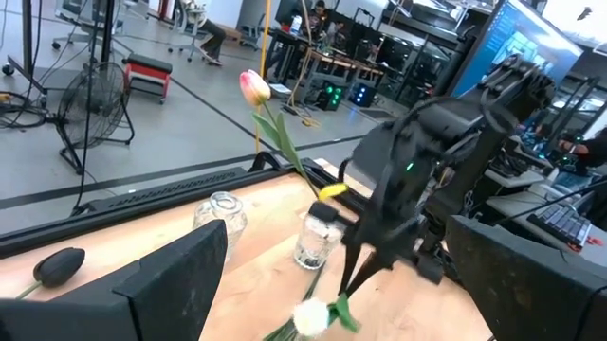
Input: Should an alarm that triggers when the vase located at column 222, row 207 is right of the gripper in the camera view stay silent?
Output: Yes
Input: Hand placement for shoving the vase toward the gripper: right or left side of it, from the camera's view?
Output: Left
